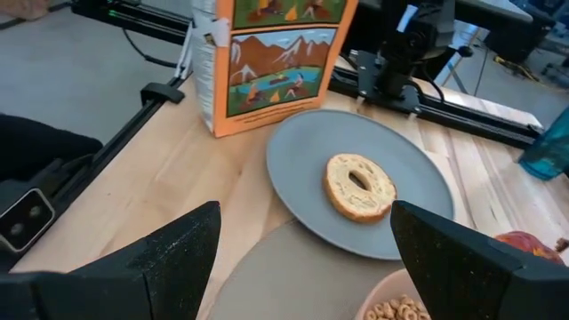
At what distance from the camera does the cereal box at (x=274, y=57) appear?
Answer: About 36.9 cm
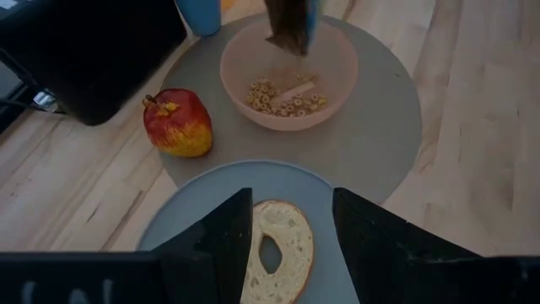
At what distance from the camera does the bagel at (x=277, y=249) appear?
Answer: About 30.0 cm
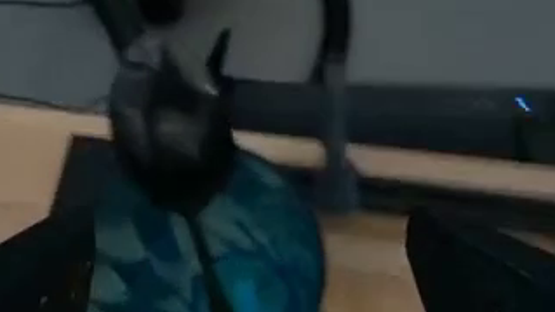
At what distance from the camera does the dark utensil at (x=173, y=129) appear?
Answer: About 18.2 cm
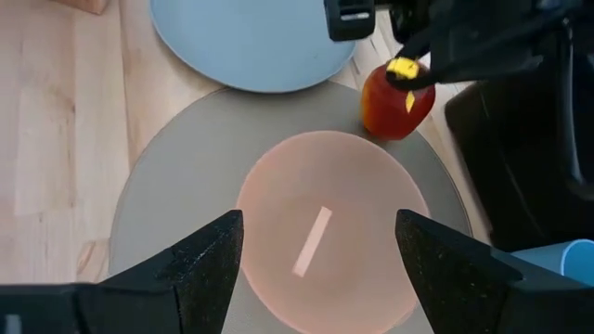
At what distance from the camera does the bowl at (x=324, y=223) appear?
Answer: About 31.0 cm
